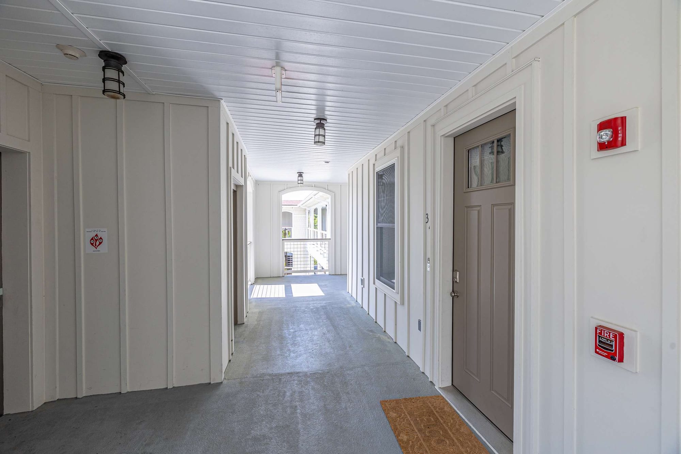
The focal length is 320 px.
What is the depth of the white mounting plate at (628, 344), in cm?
129.4
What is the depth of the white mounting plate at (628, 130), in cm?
128.3
